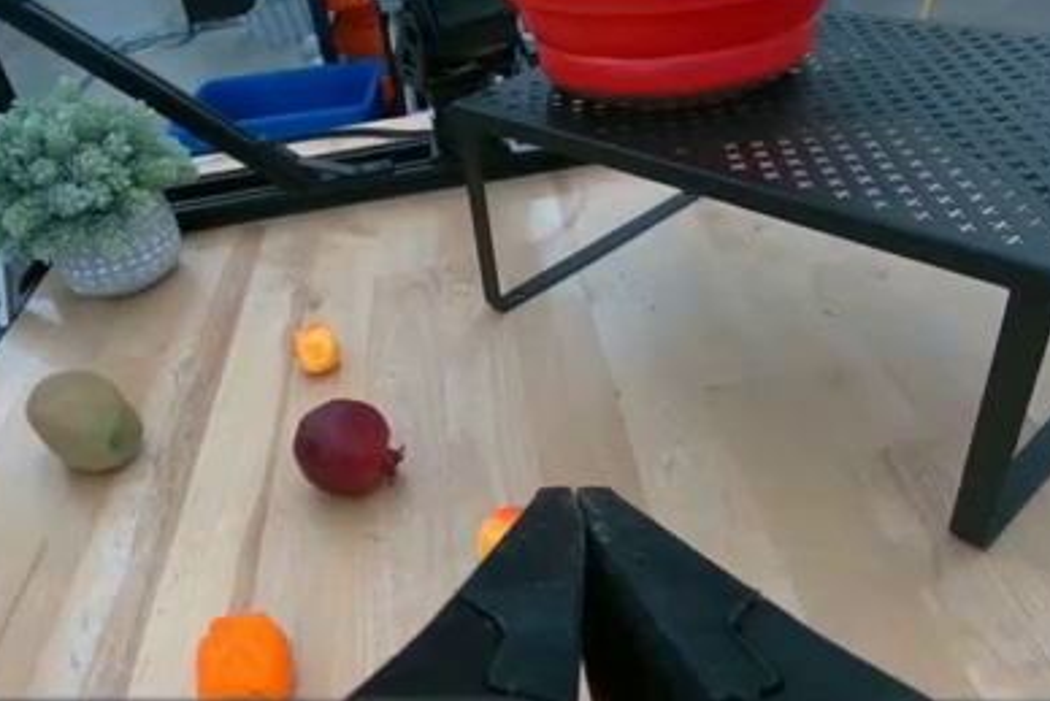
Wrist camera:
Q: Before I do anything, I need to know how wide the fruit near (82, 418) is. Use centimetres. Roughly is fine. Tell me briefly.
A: Maybe 7 cm.
